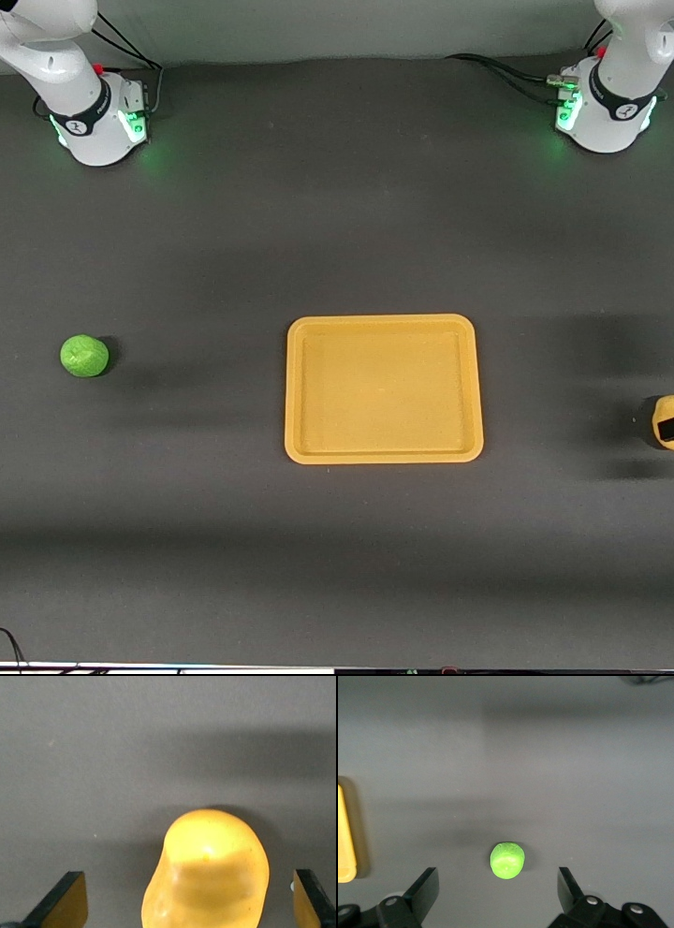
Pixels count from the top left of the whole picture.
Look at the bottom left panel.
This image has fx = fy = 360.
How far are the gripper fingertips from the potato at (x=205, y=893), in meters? Approximately 0.011 meters
